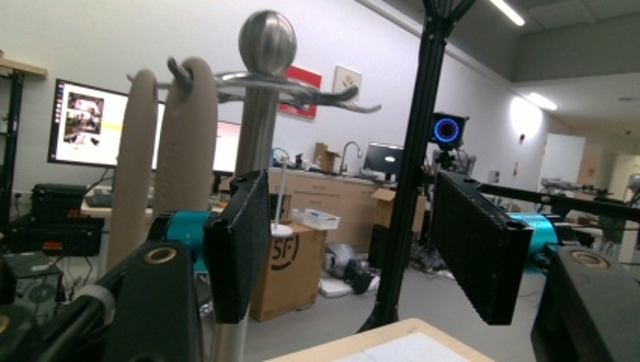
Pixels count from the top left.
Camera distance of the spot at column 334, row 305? 2240 mm, roughly.
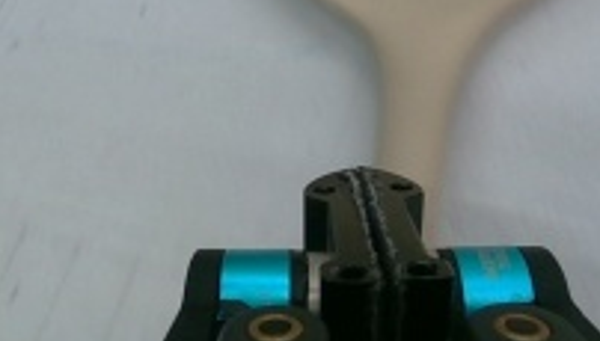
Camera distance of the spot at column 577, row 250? 119 mm, roughly.
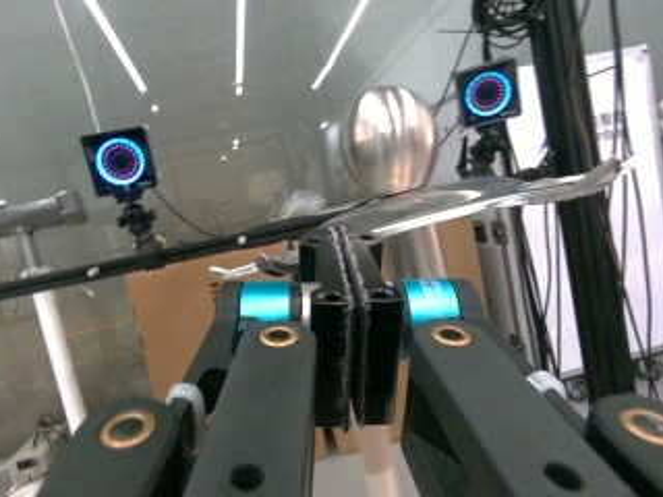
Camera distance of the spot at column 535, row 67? 1202 mm, roughly.
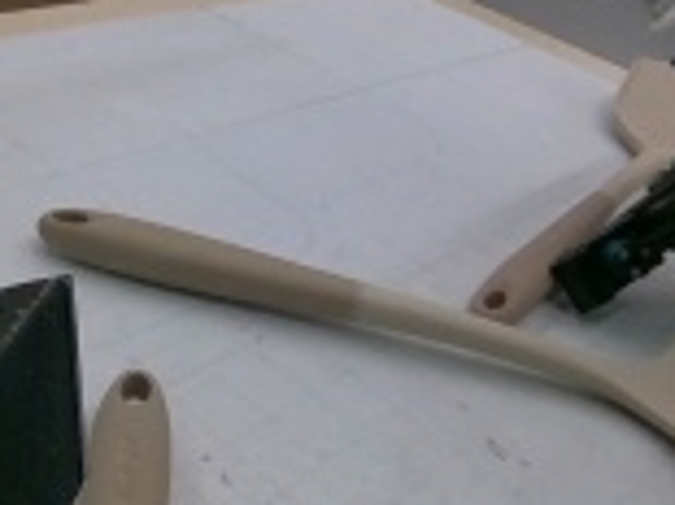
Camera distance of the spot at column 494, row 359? 353 mm, roughly.
